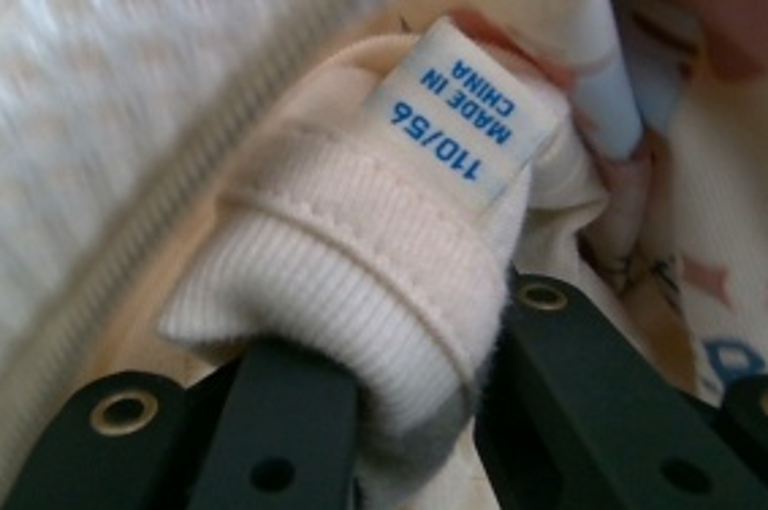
- the size label at (465, 120) width: 2cm
- the size label at (465, 120) range from camera: 7cm
